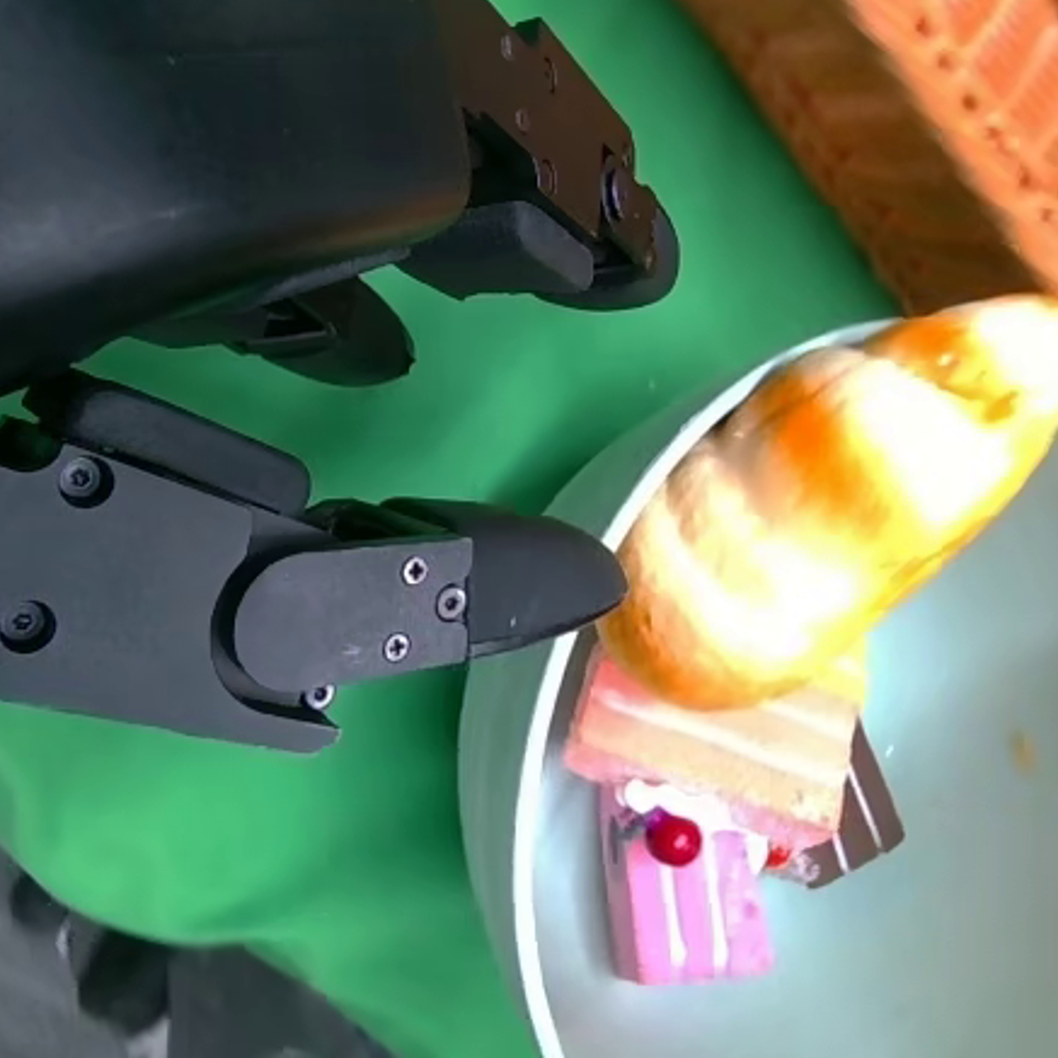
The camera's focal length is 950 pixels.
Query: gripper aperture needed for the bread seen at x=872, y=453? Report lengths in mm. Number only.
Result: 45
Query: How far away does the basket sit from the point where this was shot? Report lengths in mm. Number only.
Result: 214
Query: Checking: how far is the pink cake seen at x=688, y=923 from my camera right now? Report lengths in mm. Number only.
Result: 232
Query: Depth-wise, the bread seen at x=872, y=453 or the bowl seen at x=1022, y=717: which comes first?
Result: bread
